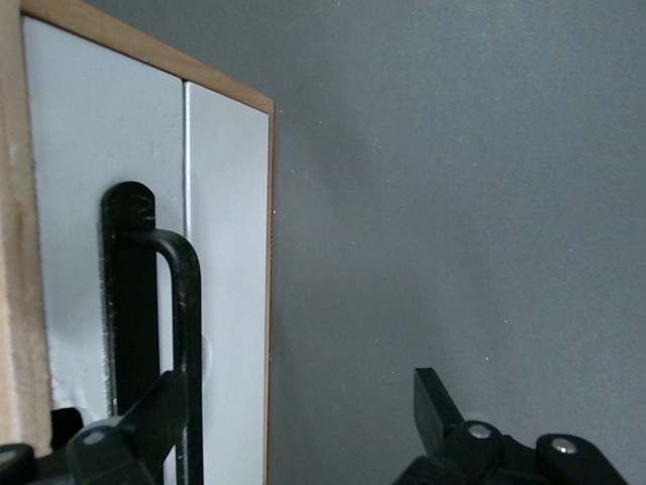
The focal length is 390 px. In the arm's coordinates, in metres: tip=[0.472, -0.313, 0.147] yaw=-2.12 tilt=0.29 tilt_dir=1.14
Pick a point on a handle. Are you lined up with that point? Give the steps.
Handle: at (187, 303)
Where the gripper would land: (368, 300)
Offset right in the picture ≈ -0.046 m
Offset up in the picture ≈ 0.040 m
Picture right, in the arm's axes = (cos(yaw), sin(yaw)) = (cos(-2.12), sin(-2.12)) = (-0.522, -0.853)
Picture up, in the arm's axes = (-sin(yaw), cos(yaw)) = (0.853, -0.522)
Move = offset right * picture right + offset up * picture up = -0.046 * (-0.522, -0.853) + 0.040 * (0.853, -0.522) = (0.058, 0.018) m
Target = tip + move = (0.472, -0.313) + (0.058, 0.018) = (0.530, -0.295) m
Distance to move = sqrt(0.058^2 + 0.018^2) = 0.061 m
Lined up (within 0.02 m)? 0.061 >= 0.02, so no
